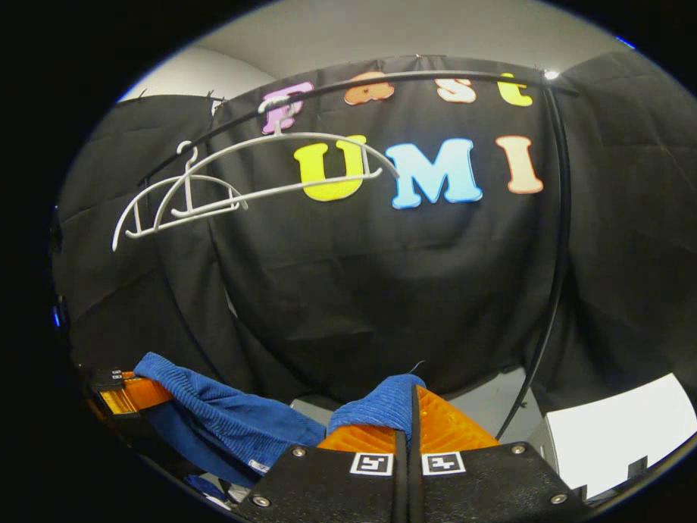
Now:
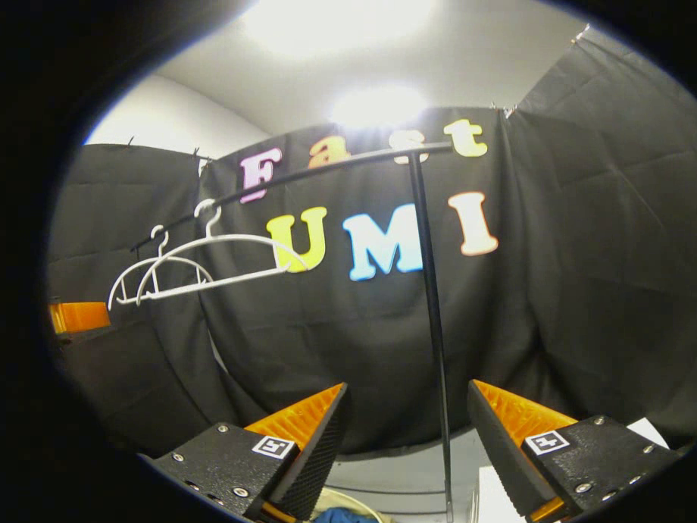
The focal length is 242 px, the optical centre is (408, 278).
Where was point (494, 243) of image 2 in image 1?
[539, 185]
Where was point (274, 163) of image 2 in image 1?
[304, 94]
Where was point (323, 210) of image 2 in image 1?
[362, 138]
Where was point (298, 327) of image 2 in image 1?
[329, 263]
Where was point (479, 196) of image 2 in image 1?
[525, 141]
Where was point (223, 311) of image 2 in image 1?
[240, 250]
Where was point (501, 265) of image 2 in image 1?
[540, 211]
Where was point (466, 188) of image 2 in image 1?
[513, 131]
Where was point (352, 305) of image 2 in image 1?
[392, 236]
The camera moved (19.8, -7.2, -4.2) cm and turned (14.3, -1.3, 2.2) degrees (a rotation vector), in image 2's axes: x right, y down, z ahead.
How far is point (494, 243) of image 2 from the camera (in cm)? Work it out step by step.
Same point in image 1: (539, 185)
Lens distortion: too large to triangulate
Estimated depth ≈ 97.8 cm
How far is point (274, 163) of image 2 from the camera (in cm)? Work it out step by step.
Same point in image 1: (304, 94)
Lens distortion: too large to triangulate
Estimated depth ≈ 101.9 cm
